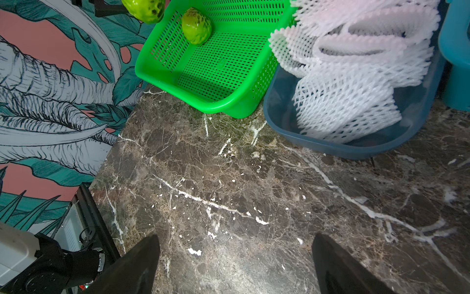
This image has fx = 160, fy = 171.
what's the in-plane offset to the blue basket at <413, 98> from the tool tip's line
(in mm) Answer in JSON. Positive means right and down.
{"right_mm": 186, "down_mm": -57}

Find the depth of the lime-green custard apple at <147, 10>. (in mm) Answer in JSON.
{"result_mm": 280}

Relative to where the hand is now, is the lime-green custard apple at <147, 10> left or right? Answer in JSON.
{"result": "left"}

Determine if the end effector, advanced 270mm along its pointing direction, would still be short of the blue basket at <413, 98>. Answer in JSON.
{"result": false}

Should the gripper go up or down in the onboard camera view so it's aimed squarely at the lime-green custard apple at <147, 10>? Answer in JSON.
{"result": "up"}

